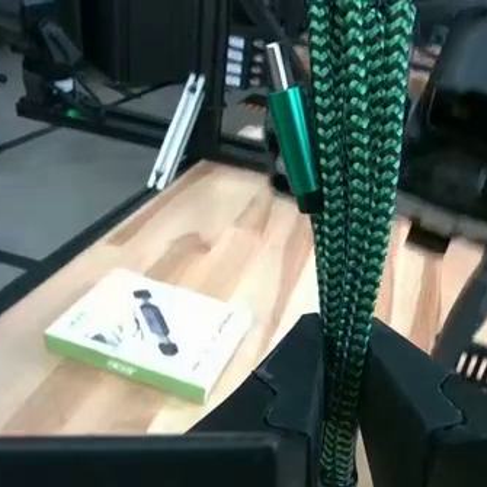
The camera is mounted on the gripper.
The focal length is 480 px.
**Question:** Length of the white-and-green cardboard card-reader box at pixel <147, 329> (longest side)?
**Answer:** 117 mm.

